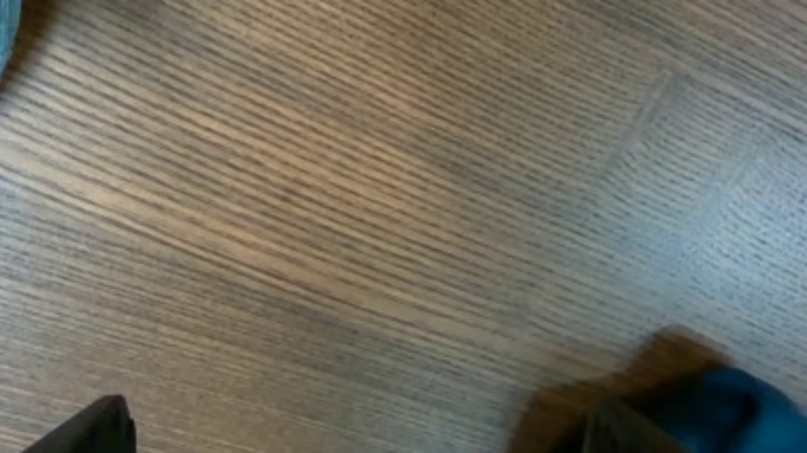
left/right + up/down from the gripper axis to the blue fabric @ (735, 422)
Move 0.115 metres right and 0.086 metres down.
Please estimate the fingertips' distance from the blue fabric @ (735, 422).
Something like 0.168 metres.
